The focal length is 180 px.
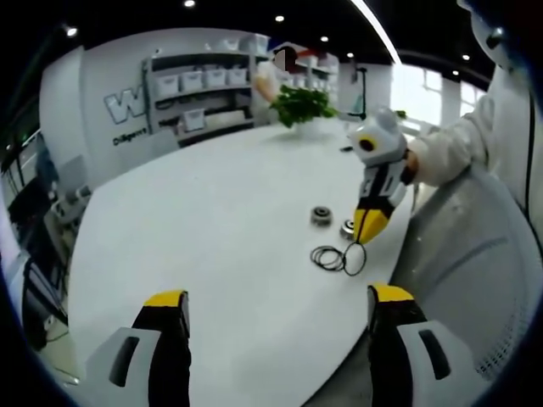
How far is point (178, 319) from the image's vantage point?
6.6cm

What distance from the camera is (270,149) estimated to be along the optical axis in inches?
30.28

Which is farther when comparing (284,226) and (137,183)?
(137,183)

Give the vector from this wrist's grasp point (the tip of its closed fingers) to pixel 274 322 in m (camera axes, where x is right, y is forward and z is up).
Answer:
(-0.005, 0.069, -0.079)

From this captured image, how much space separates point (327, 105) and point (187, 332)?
98.5 centimetres

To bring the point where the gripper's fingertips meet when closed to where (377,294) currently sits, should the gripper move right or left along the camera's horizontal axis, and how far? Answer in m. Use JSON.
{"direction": "right", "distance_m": 0.059}

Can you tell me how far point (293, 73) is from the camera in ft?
9.058

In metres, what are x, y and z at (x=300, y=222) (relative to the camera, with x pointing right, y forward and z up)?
(0.048, 0.341, -0.028)

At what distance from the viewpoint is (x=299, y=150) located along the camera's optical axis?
2.420 ft

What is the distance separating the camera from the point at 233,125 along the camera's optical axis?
2.591 metres

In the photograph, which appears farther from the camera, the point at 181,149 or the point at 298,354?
the point at 181,149

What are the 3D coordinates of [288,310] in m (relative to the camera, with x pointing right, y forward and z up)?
(0.016, 0.197, -0.127)

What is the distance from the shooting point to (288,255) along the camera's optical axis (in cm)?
27.5

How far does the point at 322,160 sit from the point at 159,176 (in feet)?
2.117

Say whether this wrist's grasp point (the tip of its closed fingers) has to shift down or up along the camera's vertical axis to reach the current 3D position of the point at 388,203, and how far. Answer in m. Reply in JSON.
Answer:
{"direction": "up", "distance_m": 0.064}

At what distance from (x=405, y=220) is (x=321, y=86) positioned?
160.56 inches

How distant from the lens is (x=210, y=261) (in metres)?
0.268

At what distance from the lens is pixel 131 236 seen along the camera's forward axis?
0.318 meters

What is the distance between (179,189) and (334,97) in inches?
177.97

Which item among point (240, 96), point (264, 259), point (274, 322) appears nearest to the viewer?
point (274, 322)

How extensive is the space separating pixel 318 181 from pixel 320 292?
0.336 metres

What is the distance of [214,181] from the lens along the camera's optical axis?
518 millimetres

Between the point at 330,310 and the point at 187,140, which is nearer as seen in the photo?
the point at 330,310

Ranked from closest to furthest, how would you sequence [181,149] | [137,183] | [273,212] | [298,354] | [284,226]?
[298,354] < [284,226] < [273,212] < [137,183] < [181,149]

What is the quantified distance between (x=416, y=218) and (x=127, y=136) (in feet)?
9.358

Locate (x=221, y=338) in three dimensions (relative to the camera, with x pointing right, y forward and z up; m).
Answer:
(-0.063, 0.165, -0.154)

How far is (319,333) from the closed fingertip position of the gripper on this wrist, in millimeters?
112
